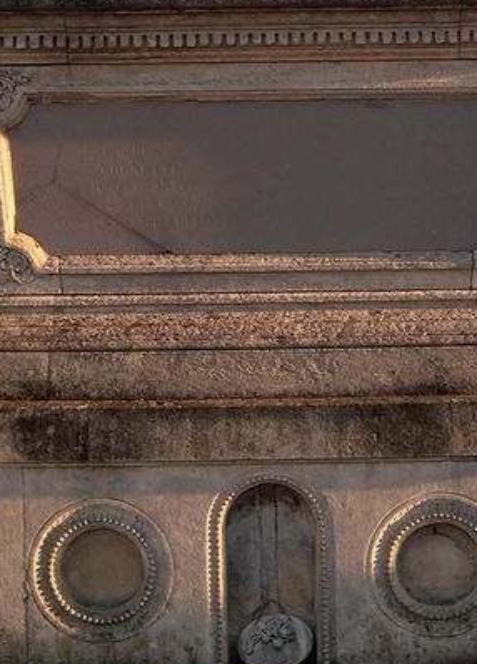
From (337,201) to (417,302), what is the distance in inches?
27.6

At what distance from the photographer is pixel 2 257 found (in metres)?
6.35

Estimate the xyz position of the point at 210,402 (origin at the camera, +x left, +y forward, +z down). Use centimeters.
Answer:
(14, 612, 37)

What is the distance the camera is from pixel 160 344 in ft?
20.3

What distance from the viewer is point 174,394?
20.4ft

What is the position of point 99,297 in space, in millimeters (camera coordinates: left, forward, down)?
(753, 6326, -186)

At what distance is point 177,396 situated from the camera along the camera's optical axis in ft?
20.4

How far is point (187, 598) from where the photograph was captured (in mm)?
6203

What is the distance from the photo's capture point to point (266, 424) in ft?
19.9

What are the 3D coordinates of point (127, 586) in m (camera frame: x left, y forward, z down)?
(0.59, 6.31, 1.34)

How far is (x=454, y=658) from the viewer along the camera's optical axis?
6233mm

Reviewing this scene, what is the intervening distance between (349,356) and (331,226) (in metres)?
0.72

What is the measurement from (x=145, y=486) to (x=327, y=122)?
2.17 meters

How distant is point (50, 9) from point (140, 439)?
230 cm

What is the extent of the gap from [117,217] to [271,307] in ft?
3.19

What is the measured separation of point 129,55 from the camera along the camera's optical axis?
619 centimetres

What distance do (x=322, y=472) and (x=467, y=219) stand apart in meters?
1.59

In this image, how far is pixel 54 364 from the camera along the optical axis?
6.23 meters
